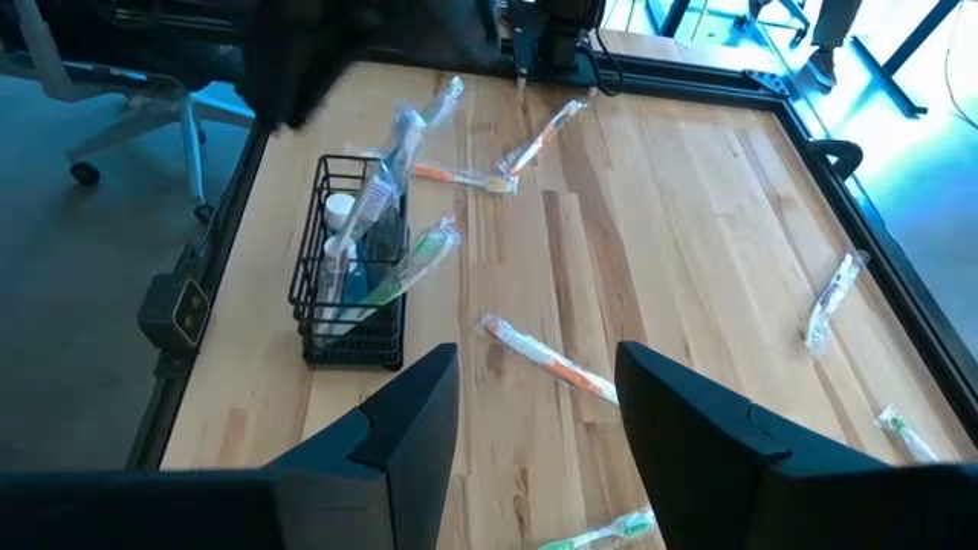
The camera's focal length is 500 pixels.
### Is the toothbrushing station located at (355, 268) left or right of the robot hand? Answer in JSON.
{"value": "left"}

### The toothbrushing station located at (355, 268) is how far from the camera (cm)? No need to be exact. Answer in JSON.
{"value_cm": 37}

